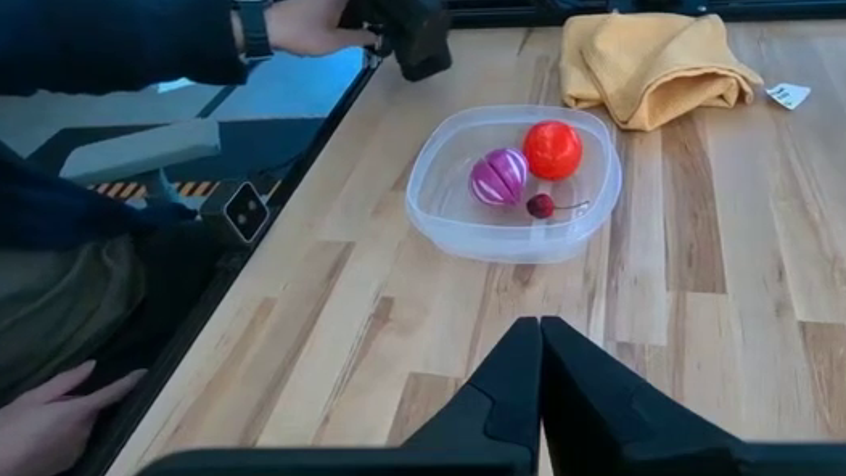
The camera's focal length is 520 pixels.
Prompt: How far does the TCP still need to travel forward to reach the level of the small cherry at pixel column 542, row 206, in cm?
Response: about 33.6 cm

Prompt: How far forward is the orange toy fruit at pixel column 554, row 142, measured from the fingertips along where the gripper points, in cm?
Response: about 36.8 cm

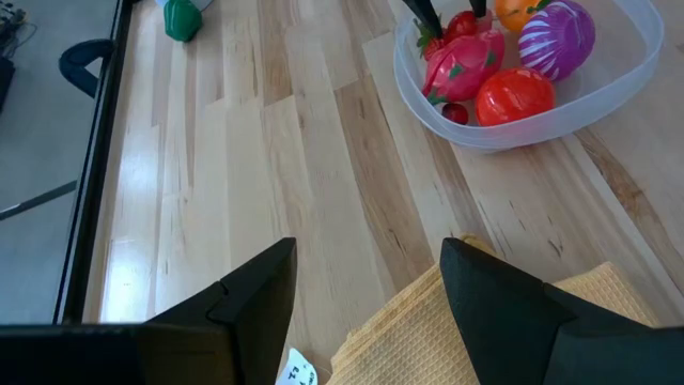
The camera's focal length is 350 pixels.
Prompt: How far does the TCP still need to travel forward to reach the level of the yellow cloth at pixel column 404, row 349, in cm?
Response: about 7.2 cm

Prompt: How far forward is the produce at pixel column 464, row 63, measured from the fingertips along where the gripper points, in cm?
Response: about 19.9 cm

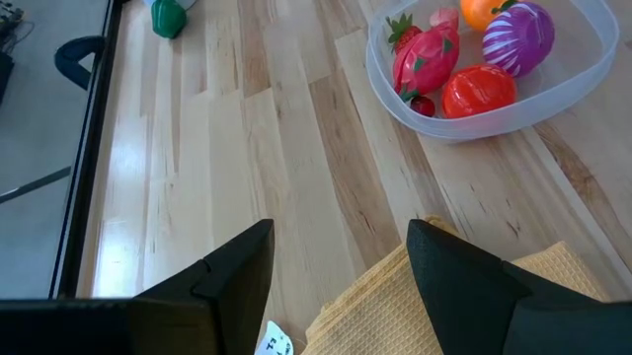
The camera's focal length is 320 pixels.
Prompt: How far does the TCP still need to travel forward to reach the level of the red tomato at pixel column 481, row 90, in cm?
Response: about 16.4 cm

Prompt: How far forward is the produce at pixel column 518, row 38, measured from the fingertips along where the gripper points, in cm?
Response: about 17.2 cm

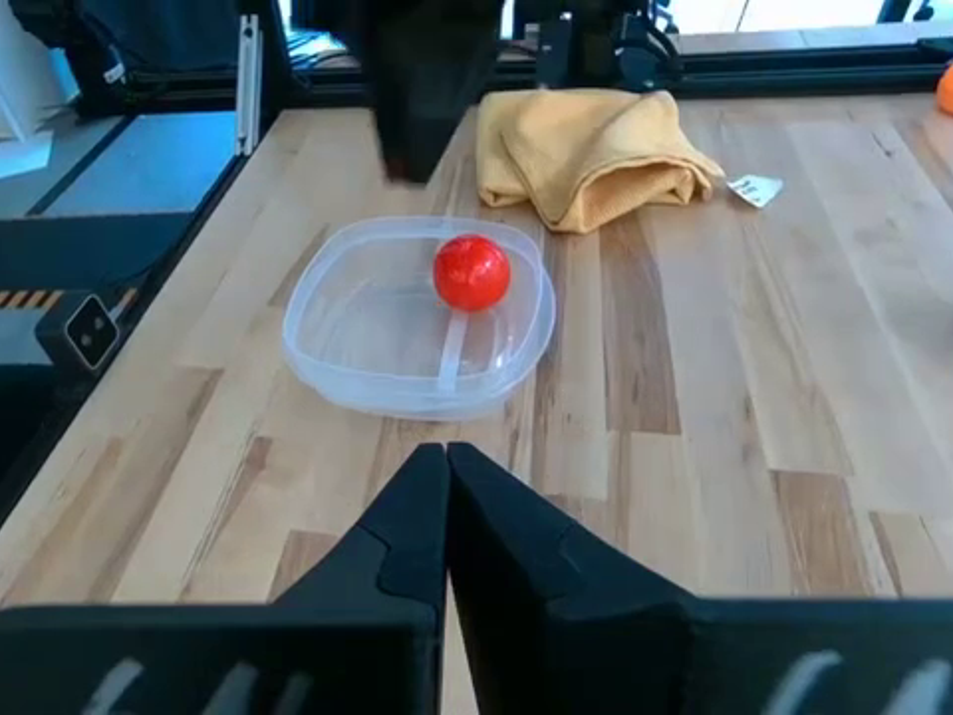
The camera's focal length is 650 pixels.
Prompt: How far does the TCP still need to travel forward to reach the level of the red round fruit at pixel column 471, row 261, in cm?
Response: about 35.8 cm

